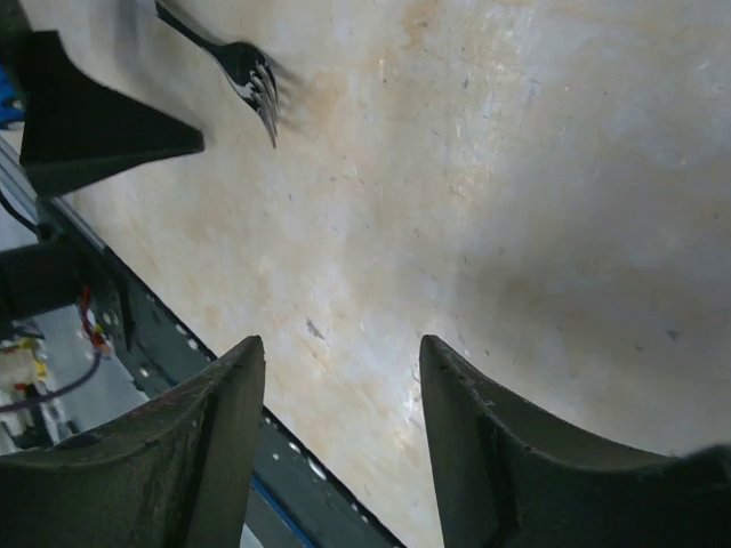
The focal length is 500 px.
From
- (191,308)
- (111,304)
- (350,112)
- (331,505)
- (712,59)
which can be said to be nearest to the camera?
(712,59)

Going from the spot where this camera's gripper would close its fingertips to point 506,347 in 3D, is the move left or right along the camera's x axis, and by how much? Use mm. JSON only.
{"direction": "right", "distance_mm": 50}

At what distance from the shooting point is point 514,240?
139 mm

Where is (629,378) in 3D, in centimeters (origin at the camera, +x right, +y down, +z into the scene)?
(6.8, 2.7, 12.7)

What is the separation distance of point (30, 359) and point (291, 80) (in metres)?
0.871

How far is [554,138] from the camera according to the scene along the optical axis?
0.122 m

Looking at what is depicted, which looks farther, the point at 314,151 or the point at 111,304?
the point at 111,304

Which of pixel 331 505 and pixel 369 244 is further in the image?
pixel 331 505

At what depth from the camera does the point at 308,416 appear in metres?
0.249

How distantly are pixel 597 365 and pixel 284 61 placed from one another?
14.7cm

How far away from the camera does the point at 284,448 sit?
10.85 inches

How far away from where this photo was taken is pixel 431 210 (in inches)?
6.12

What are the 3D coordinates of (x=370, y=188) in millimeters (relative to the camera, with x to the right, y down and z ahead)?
(2, -29, 171)

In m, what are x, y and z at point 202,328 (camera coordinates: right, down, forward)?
(-0.104, 0.034, 0.311)

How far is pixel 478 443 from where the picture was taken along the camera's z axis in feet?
0.259

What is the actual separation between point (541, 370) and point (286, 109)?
13.1cm

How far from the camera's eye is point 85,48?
31.1cm

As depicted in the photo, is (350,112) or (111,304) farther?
(111,304)

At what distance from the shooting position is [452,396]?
3.89 inches

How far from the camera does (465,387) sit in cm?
10.1

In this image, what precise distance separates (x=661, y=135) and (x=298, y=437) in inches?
8.66

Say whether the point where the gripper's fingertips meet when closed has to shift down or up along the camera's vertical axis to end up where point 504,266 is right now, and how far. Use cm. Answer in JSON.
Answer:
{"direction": "up", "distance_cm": 2.4}

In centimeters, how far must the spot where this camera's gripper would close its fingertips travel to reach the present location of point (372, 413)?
7.3

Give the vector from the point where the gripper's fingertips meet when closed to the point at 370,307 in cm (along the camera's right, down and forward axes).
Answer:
(0.9, -0.9, 4.2)

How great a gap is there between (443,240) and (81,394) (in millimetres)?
668

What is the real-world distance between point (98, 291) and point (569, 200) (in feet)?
1.343

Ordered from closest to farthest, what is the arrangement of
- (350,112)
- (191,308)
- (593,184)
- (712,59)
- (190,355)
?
(712,59) → (593,184) → (350,112) → (191,308) → (190,355)
